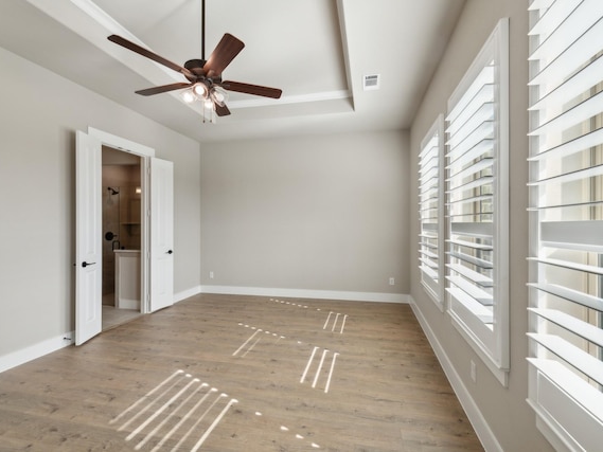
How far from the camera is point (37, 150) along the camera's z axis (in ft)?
9.82

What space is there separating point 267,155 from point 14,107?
3214mm

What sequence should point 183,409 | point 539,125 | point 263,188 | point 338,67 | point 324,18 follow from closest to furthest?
point 539,125 → point 183,409 → point 324,18 → point 338,67 → point 263,188

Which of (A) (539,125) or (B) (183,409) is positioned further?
(B) (183,409)

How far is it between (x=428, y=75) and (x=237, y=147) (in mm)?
3553

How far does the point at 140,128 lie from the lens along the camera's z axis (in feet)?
13.8

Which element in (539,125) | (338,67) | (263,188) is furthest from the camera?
(263,188)

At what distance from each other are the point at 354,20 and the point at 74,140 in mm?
3252

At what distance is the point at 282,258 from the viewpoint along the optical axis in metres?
5.17

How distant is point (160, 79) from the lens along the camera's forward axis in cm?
337

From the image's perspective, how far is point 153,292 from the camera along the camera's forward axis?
435 centimetres

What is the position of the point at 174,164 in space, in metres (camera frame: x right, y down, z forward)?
(-2.16, -1.05, 4.93)

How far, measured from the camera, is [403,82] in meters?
3.05

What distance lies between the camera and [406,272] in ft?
15.3

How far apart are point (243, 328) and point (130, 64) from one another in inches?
127

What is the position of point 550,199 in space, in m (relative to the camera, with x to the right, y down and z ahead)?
(1.03, -0.11, 1.10)

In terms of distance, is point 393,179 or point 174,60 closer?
point 174,60

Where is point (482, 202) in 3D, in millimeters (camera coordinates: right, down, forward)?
(1434, -184, 2146)

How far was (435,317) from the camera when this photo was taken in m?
2.89

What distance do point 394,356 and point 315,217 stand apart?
2.76m

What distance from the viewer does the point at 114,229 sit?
638 cm

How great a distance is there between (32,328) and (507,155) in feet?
13.9

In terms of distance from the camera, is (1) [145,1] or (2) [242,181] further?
(2) [242,181]
